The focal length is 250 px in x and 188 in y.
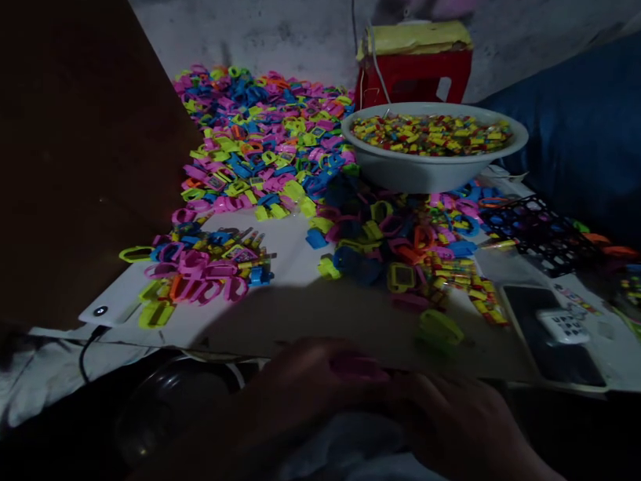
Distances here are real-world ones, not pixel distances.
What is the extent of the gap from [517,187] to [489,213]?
0.609ft

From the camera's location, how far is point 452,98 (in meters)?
0.655

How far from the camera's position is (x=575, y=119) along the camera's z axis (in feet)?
1.487

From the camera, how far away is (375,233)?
0.471 meters

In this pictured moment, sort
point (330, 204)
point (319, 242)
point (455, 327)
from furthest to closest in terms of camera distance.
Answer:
point (330, 204) > point (319, 242) > point (455, 327)

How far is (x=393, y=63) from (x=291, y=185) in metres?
0.525

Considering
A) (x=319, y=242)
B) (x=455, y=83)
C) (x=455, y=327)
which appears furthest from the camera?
(x=455, y=83)

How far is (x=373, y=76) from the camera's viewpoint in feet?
2.027

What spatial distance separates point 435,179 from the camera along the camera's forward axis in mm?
491

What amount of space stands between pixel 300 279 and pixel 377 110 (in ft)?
1.820

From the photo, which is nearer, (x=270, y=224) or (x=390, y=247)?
(x=390, y=247)

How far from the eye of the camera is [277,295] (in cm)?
45.3

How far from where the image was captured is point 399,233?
45.4 cm

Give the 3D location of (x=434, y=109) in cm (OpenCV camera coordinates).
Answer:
(25.3, -38.7, 52.1)

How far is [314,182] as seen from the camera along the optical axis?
1.925ft

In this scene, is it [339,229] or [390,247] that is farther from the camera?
[339,229]

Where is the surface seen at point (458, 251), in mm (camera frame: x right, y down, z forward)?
(268, 28, 491)

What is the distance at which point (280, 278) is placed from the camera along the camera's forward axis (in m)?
0.461

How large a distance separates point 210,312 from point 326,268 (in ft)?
0.703

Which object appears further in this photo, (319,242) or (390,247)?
(319,242)

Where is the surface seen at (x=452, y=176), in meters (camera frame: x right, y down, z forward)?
(0.276, -0.177, 0.505)

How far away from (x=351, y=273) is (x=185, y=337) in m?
0.293

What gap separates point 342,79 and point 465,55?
0.552 meters
